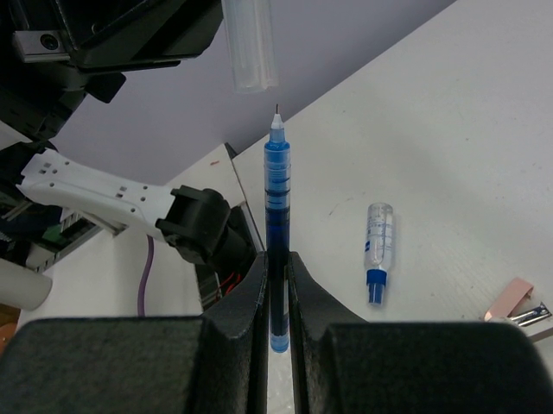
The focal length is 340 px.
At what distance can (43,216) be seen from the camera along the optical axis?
1.381m

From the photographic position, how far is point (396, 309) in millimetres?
380

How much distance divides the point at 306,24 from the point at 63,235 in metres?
0.915

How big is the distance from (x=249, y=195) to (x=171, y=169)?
22.7 cm

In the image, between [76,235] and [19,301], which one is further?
[76,235]

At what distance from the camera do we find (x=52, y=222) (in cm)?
144.4

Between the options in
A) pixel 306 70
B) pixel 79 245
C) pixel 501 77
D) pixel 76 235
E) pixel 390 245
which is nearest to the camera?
pixel 390 245

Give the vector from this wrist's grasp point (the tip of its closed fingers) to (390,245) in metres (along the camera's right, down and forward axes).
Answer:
(0.129, 0.022, 0.258)

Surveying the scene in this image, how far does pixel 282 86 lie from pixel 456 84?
319mm

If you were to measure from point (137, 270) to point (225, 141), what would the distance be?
31.5 cm

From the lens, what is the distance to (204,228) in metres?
0.416

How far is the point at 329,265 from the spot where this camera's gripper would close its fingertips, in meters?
0.314

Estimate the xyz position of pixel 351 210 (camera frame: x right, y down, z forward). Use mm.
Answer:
(96, -3, 483)

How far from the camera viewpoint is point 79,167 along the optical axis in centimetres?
41.4

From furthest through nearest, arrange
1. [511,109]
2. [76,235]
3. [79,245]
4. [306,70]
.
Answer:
[76,235]
[79,245]
[306,70]
[511,109]

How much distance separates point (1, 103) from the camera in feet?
0.783

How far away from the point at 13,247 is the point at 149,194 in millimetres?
2513

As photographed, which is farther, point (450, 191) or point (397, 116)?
point (397, 116)

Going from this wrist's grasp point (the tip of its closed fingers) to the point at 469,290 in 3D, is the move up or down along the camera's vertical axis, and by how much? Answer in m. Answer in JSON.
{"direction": "down", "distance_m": 0.064}

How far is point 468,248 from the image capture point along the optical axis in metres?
0.376

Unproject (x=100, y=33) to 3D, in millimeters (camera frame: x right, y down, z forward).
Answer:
(-68, -67, 125)

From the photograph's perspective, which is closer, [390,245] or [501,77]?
[390,245]

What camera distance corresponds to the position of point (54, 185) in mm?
402

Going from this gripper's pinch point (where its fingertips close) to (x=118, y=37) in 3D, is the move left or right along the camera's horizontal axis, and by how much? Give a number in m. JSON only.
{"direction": "left", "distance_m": 0.060}

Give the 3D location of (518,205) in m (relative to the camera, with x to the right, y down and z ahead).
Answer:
(0.263, -0.007, 0.375)

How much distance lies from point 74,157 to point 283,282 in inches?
25.99

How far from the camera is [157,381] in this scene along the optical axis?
3.0 cm
